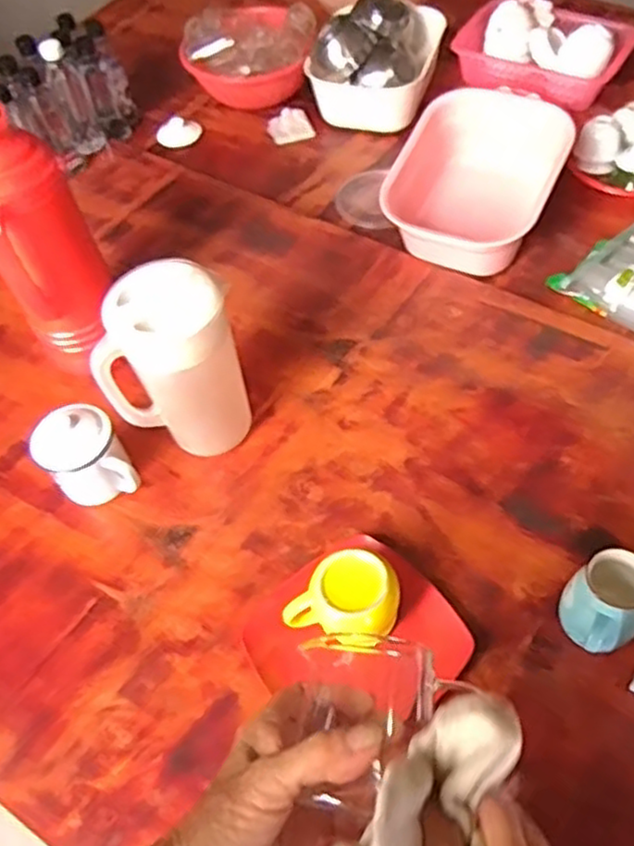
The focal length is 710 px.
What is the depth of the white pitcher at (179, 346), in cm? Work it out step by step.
Opposite edges: (184, 259), (186, 452)
True size ≈ 23.3 cm
Size in the image = √((186 − 184)² + (452 − 259)²) = 193 px
Depth = focal length × true size / size in the image = 710 × 23.3 / 193 = 85.7 cm
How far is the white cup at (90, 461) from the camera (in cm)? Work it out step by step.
Opposite edges: (55, 409), (104, 505)
True size ≈ 13.3 cm
Size in the image = √((104 − 55)² + (505 − 409)²) = 108 px
Depth = focal length × true size / size in the image = 710 × 13.3 / 108 = 87.4 cm
